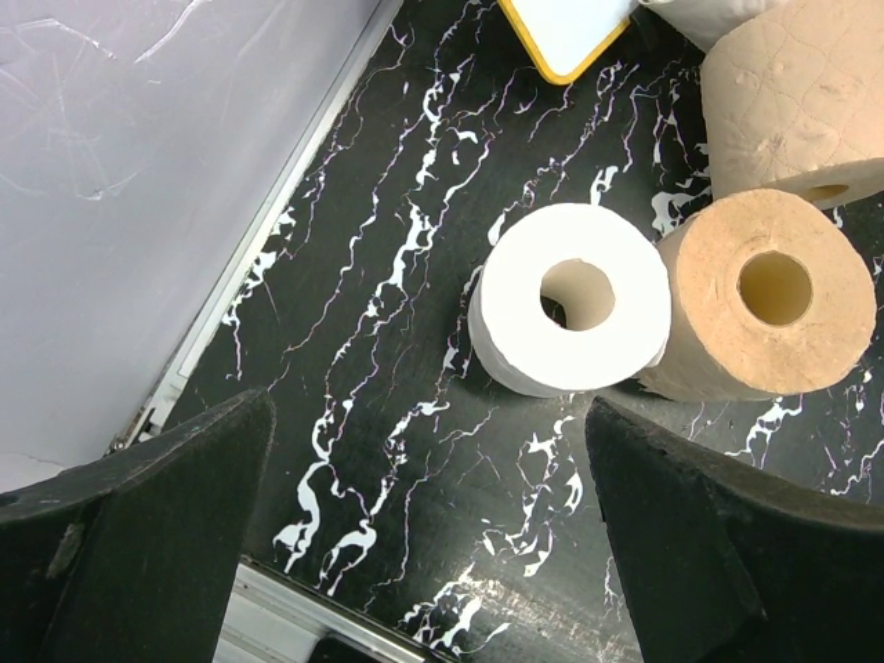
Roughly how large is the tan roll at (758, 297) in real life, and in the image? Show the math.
Real size ~ 11.5 cm
Edge pixels: (758, 189), (758, 399)
Apparent size = 399 - 189 = 210 px
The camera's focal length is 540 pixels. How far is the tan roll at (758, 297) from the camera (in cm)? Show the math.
Depth = focal length * real size / apparent size = 540 * 11.5 / 210 = 29.6 cm
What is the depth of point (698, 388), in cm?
32.3
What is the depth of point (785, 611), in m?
0.065
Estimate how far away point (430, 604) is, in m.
0.363
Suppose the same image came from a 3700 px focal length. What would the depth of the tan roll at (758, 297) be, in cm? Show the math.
Depth = focal length * real size / apparent size = 3700 * 11.5 / 210 = 202.6 cm
